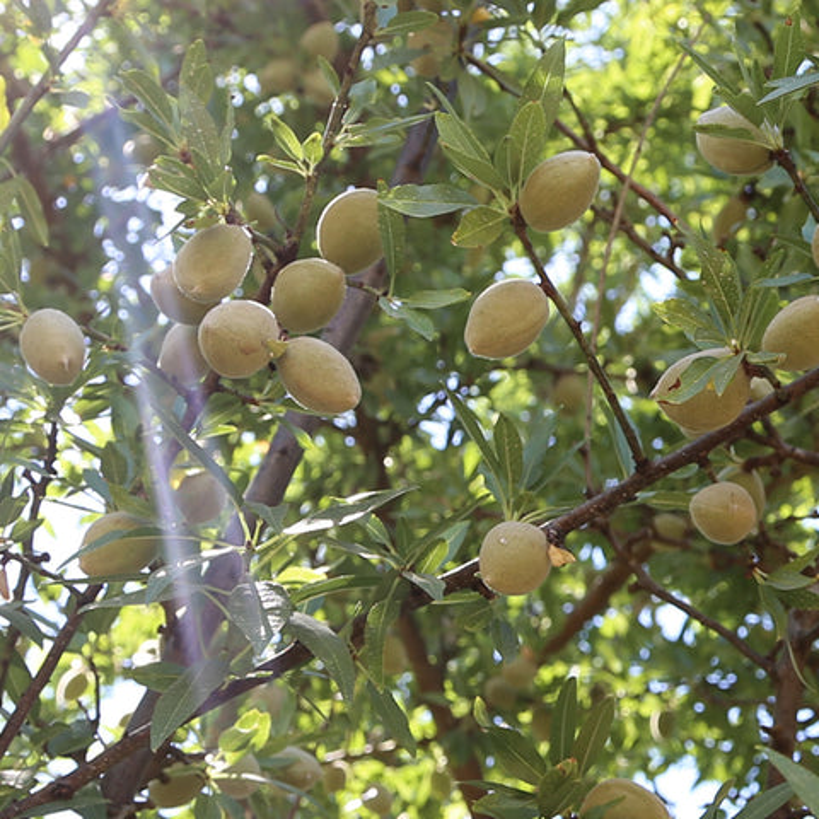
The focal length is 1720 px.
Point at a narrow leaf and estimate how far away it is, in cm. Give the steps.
Pixel: (185, 698)
Opposite edges: (151, 748), (220, 659)
Apparent span = sqrt((220 - 151)^2 + (748 - 659)^2) = 113 px
Physical span ≈ 4.5 cm
Distance = focal length * physical span / apparent span = 1720 * 4.5 / 113 = 68.5 cm
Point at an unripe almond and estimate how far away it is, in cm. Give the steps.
Pixel: (703, 400)
Opposite edges: (654, 398), (749, 394)
Apparent span = sqrt((749 - 654)^2 + (398 - 394)^2) = 95 px
Physical span ≈ 3.7 cm
Distance = focal length * physical span / apparent span = 1720 * 3.7 / 95 = 67.0 cm
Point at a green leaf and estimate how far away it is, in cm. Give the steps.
Pixel: (345, 511)
Opposite edges: (285, 533), (413, 487)
Apparent span = sqrt((413 - 285)^2 + (533 - 487)^2) = 136 px
Physical span ≈ 5.5 cm
Distance = focal length * physical span / apparent span = 1720 * 5.5 / 136 = 69.6 cm
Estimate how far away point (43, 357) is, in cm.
73.6
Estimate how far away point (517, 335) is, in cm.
69.4
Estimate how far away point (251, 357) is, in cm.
69.2
